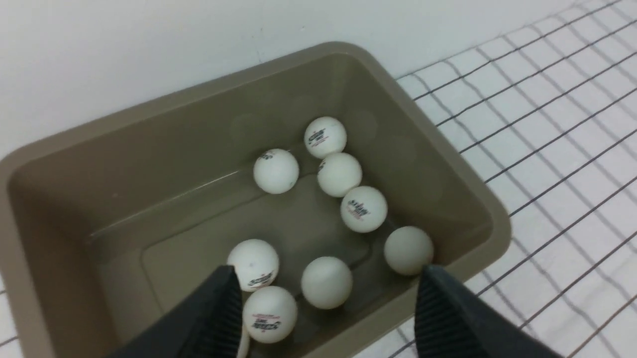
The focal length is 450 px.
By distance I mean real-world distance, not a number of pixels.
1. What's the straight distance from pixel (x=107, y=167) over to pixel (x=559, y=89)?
48.5 centimetres
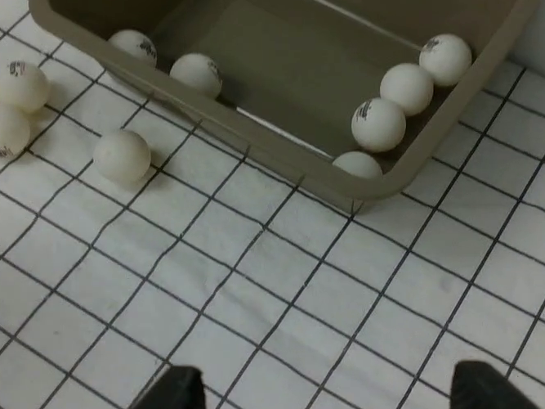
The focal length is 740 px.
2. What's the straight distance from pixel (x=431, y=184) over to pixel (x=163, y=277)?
20.9 centimetres
